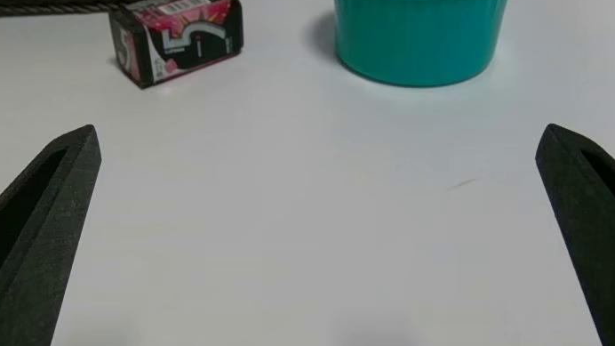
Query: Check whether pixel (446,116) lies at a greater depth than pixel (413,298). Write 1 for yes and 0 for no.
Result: 1
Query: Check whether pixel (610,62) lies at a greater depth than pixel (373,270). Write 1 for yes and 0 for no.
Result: 1
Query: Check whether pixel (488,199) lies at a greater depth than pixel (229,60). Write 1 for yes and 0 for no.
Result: 0
